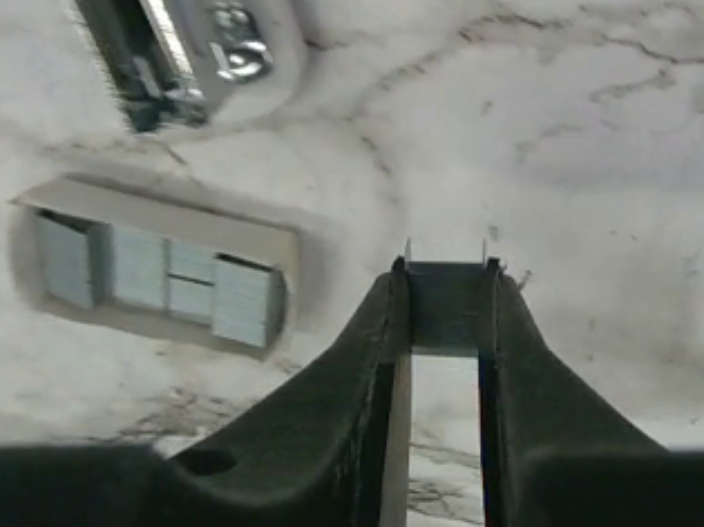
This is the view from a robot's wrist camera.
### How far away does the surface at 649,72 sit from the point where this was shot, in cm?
15.3 cm

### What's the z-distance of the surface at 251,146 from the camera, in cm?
18.4 cm

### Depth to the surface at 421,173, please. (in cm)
17.8 cm

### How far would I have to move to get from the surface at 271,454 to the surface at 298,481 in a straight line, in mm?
10 mm

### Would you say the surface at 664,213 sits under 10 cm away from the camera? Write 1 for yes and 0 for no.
0

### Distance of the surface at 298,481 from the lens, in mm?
69 mm

